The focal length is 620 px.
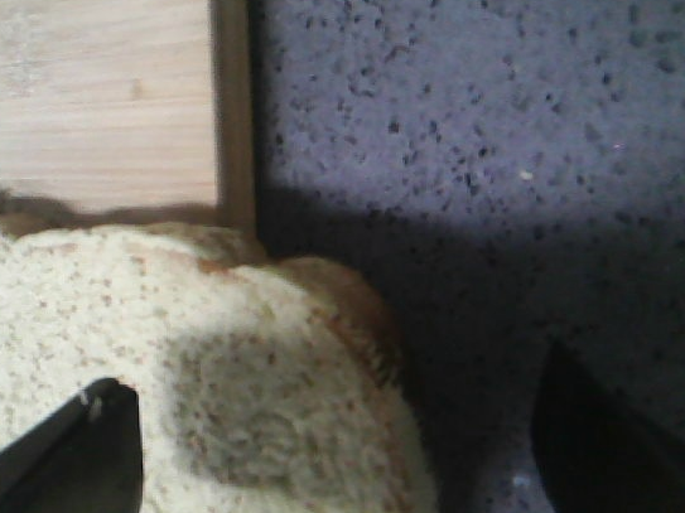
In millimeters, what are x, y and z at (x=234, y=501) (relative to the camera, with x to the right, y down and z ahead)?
(-23, 52, 131)

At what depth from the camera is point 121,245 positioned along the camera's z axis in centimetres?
13.7

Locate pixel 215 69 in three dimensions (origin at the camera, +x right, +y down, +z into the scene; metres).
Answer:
(-0.029, -0.043, 0.141)

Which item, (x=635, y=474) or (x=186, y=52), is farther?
(x=186, y=52)

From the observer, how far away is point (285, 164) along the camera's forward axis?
0.15 meters

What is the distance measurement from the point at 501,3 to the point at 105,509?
0.400 ft

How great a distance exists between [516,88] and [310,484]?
91 mm

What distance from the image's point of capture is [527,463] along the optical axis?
5.55 inches

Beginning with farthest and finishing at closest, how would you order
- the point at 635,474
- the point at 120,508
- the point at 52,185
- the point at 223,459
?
1. the point at 52,185
2. the point at 223,459
3. the point at 120,508
4. the point at 635,474

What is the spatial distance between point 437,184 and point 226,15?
6.2cm

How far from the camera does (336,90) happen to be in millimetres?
147

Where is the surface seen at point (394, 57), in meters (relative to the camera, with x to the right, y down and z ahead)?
(0.012, -0.045, 0.141)

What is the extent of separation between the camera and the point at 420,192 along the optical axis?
0.468 feet

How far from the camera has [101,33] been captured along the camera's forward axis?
152 millimetres

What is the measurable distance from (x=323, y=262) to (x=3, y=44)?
110 mm

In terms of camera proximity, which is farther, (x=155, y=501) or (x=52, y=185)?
(x=52, y=185)

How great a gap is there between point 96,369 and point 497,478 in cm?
9.7

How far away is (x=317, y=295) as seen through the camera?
118 millimetres

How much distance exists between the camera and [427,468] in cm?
12.3

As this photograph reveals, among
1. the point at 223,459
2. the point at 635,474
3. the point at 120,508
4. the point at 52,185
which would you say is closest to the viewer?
the point at 635,474

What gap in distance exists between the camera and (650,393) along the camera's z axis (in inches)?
5.08

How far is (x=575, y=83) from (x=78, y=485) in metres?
0.12

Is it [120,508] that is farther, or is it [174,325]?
[174,325]
